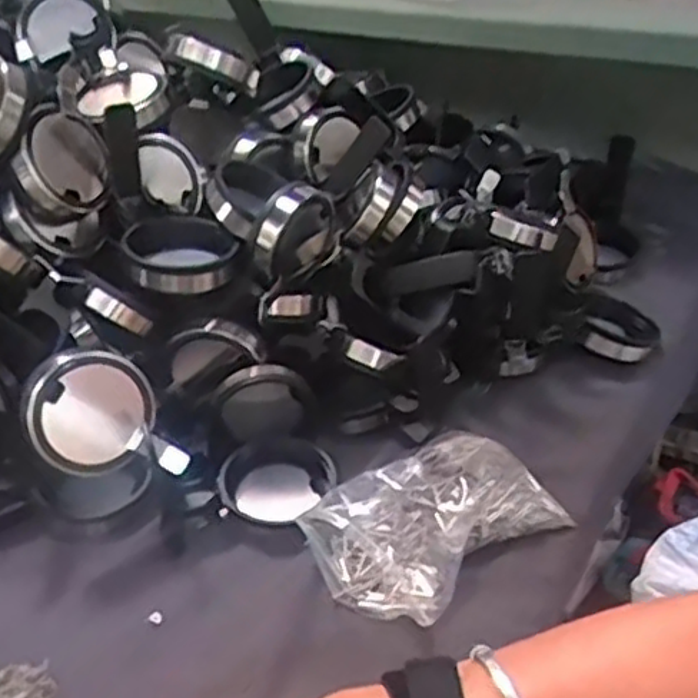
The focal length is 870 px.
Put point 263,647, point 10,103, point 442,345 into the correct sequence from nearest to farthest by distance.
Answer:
point 263,647 < point 10,103 < point 442,345

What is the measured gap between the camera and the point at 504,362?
62.7 centimetres

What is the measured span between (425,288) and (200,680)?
0.293 meters

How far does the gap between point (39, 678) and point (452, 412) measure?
1.024ft

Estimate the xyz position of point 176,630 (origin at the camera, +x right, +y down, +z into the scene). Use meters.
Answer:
(-0.094, 0.154, 0.468)

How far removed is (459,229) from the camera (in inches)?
23.73

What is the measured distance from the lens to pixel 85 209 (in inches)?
23.02

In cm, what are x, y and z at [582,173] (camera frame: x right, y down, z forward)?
(21.4, -16.0, 80.4)

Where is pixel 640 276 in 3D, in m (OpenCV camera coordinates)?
(0.255, -0.063, 0.762)

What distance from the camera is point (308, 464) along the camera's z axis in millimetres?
559

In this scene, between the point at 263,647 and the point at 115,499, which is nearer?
the point at 263,647

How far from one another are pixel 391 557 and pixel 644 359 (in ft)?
0.869

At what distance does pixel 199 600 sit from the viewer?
1.579 ft

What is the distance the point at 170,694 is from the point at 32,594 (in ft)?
0.386

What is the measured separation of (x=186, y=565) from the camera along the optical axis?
50.3cm

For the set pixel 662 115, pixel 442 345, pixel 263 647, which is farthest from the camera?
pixel 662 115

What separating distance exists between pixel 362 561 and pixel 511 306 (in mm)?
212

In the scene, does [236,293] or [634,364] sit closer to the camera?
[236,293]

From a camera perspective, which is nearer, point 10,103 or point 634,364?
point 10,103

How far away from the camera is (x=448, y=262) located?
590 millimetres

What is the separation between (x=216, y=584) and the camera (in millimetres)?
488

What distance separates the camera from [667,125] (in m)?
0.817

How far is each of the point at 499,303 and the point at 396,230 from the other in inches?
3.60
